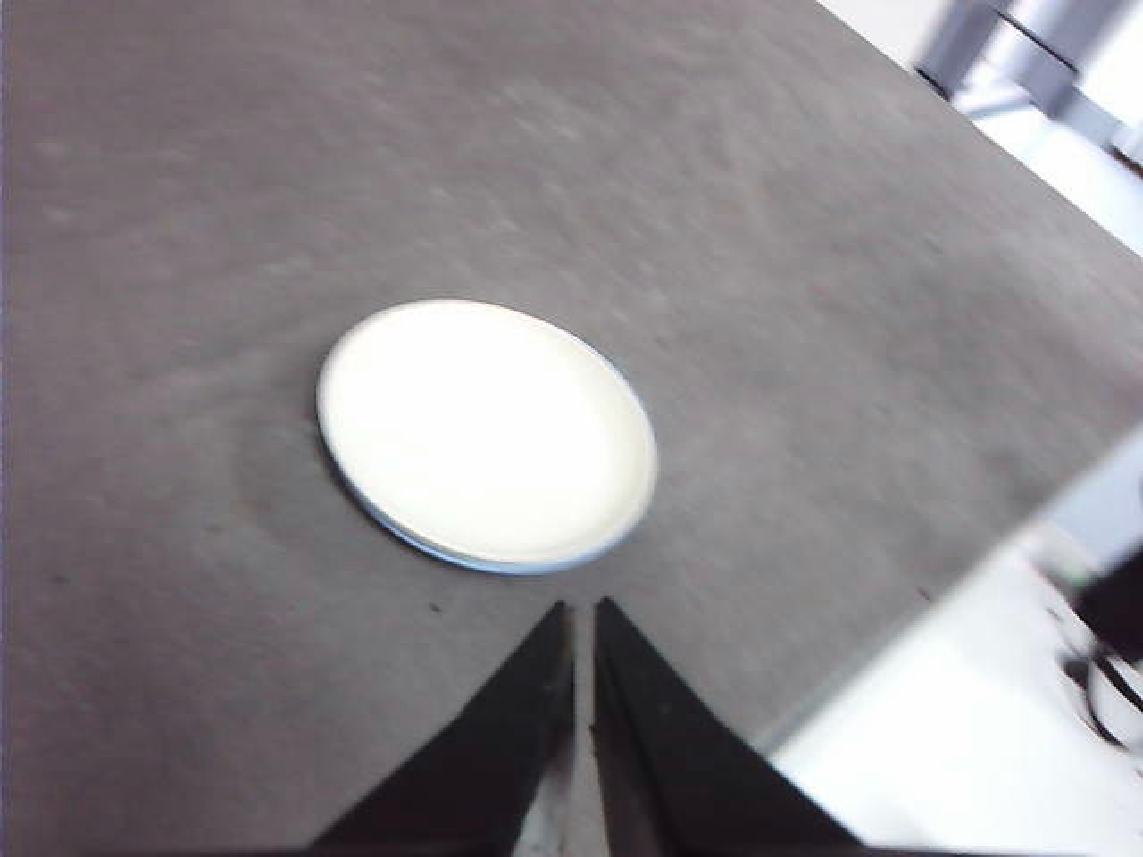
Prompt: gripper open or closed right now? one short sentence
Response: The gripper looks nearly closed, with only a thin gap between the fingertips.

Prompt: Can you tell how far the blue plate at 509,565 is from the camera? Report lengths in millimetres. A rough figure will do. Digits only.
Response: 453

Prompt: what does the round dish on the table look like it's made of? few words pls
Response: Glazed ceramic or enamel, by the look

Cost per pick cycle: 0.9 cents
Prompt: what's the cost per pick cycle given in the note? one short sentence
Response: The cost per pick cycle is 0.9 cents.

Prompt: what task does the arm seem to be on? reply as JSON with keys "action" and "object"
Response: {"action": "approach, possibly to pick up", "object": "plate"}

